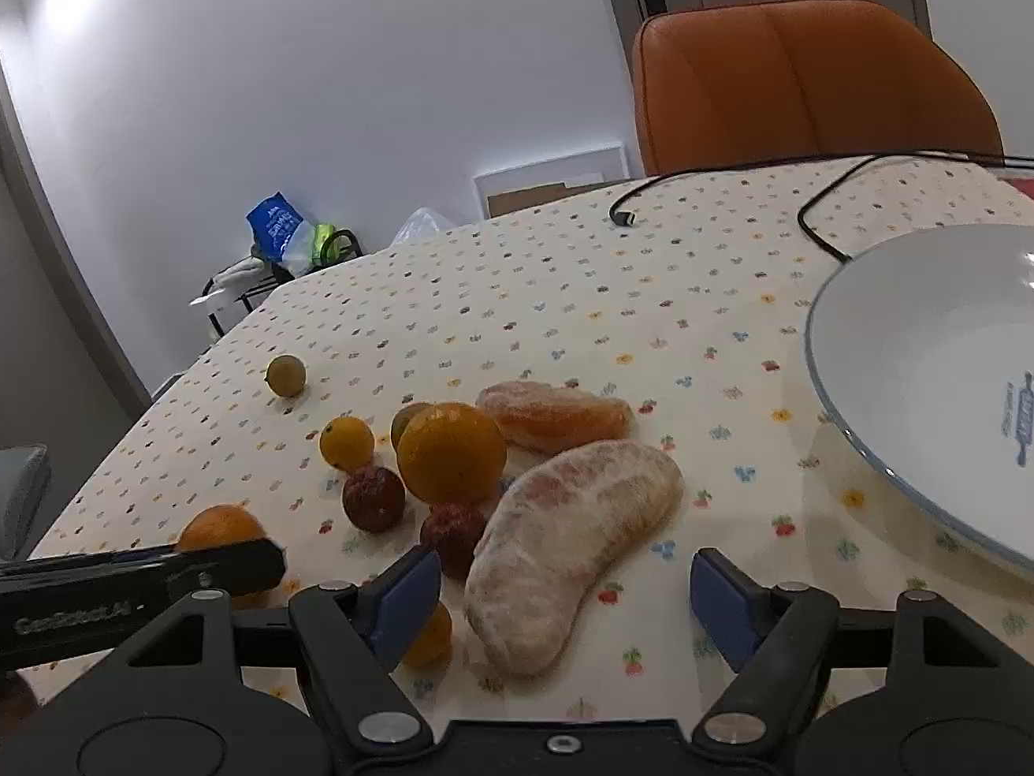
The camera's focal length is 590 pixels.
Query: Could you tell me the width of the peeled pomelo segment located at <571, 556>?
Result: about 4.0 centimeters
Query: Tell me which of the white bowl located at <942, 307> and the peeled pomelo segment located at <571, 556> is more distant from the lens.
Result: the white bowl
